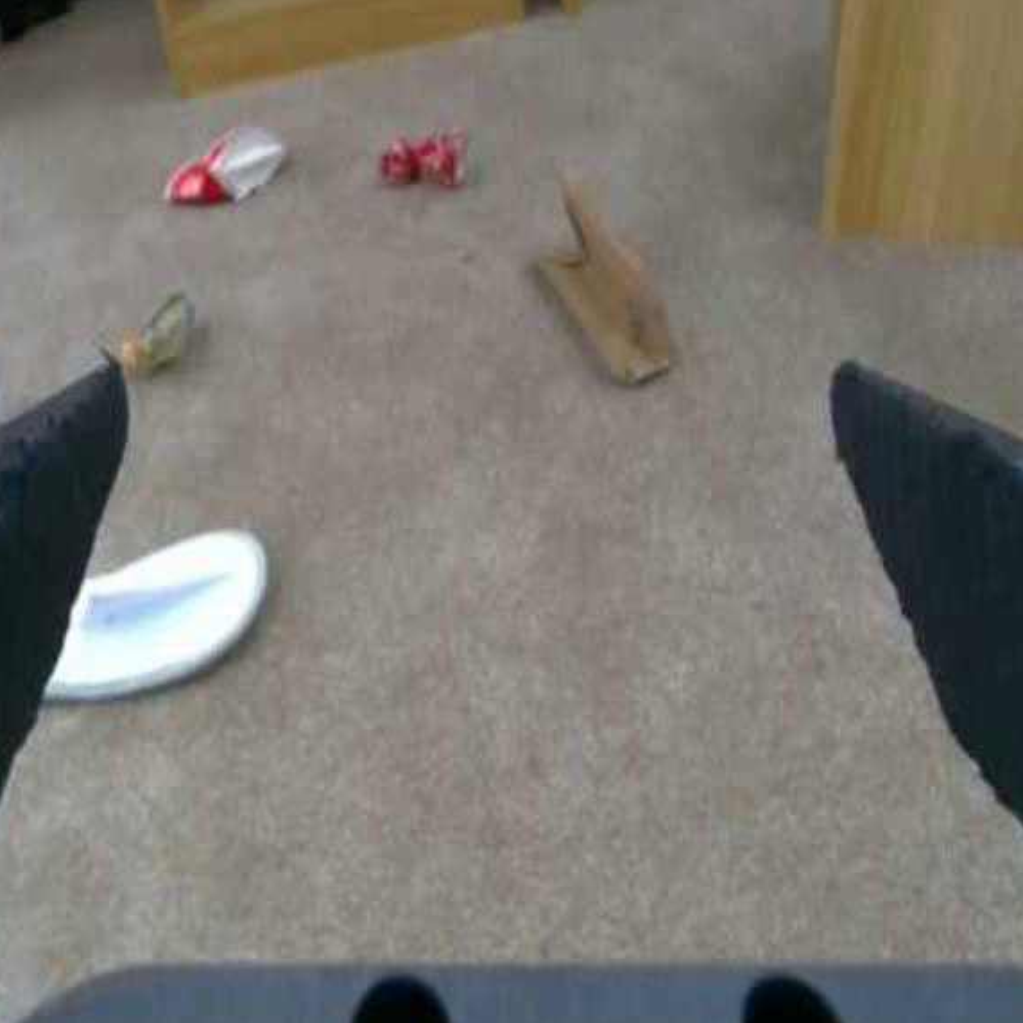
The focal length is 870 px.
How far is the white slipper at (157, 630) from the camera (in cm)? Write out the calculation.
True size ~ 9.3 cm
Edge pixels: (130, 565), (177, 679)
Size in the image = sqrt((177 - 130)**2 + (679 - 565)**2) = 123 px
Distance = focal length * true size / size in the image = 870 * 9.3 / 123 = 65.8 cm
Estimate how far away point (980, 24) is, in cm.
76.6
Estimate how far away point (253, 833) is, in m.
0.556
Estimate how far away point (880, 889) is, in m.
0.479
